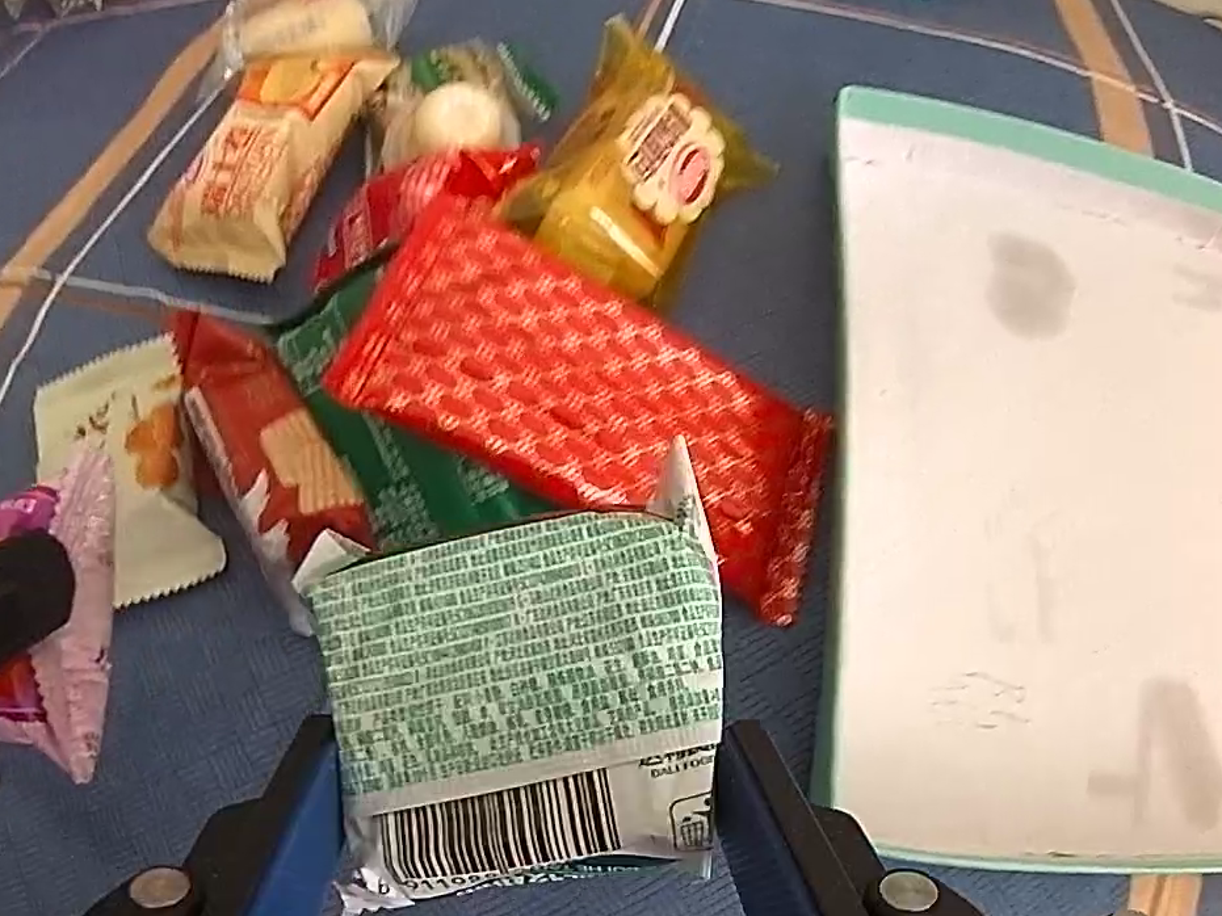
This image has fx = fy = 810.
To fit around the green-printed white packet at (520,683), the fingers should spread 6 centimetres.
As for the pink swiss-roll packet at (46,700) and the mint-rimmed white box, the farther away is the mint-rimmed white box.
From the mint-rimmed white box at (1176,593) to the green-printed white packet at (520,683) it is 20 centimetres.
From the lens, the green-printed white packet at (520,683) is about 11 centimetres away.
